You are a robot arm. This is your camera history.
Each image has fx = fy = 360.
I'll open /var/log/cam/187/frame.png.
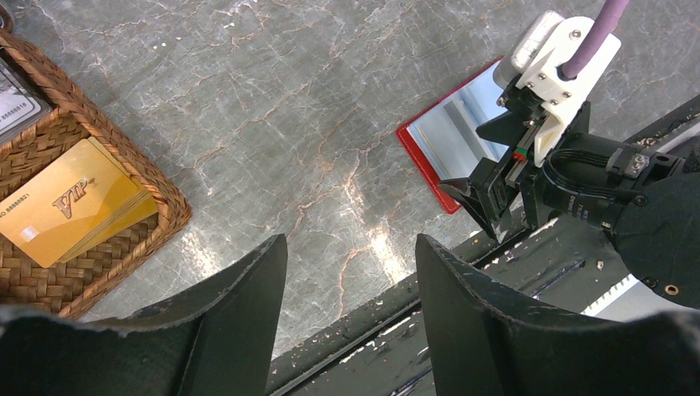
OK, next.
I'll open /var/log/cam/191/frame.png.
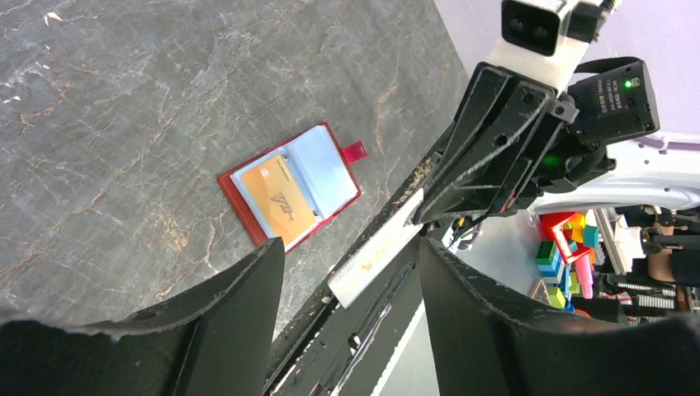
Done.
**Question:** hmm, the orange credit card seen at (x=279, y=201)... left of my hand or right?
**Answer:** Left.

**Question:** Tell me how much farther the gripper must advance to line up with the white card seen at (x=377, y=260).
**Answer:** 0.042 meters.

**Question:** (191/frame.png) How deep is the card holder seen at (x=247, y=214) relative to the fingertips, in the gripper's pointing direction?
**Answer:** 0.133 meters.

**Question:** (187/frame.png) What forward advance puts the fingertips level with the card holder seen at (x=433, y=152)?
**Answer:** 0.186 meters.

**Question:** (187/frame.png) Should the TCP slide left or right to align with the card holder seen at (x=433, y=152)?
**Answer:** Right.

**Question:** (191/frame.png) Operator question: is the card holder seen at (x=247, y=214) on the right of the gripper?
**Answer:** Nope.

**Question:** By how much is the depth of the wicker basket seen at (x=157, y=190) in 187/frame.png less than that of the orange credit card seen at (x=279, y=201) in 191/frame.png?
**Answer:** 0.141 meters.

